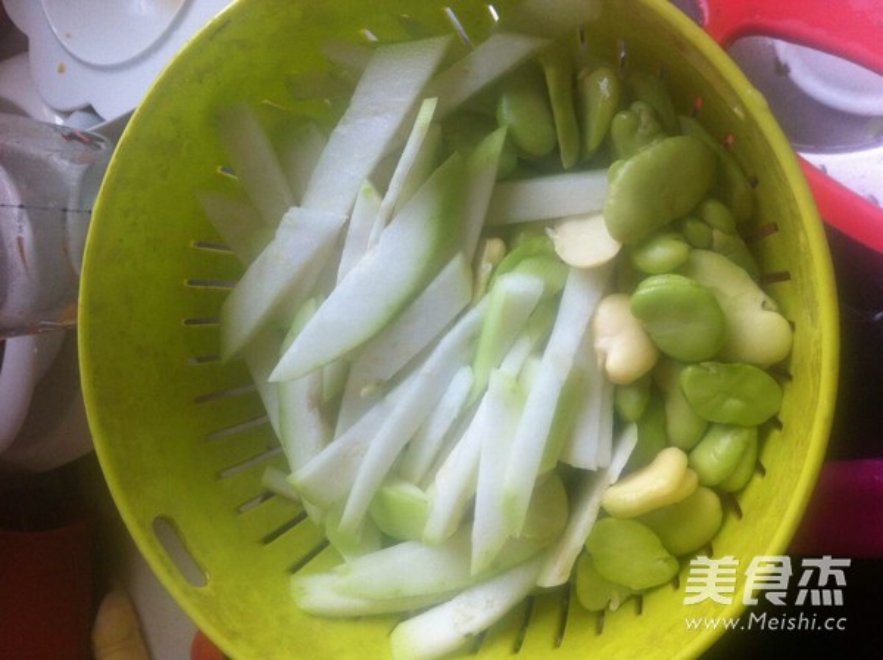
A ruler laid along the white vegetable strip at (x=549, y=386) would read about 65 millimetres.
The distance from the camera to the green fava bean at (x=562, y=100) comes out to 339 millimetres.
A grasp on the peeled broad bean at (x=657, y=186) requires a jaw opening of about 18 millimetres.
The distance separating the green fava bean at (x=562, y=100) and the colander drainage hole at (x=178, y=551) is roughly 152 millimetres.
